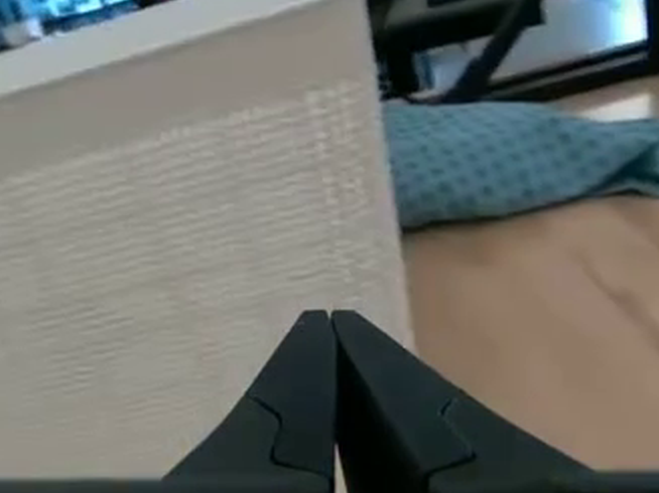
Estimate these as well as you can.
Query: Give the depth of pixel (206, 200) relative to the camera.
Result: 189 mm
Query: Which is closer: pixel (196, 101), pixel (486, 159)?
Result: pixel (196, 101)
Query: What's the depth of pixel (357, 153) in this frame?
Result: 194 mm
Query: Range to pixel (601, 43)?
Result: 834 mm
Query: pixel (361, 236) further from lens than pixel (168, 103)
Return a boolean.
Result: true
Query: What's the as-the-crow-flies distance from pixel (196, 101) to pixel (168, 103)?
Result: 8 mm
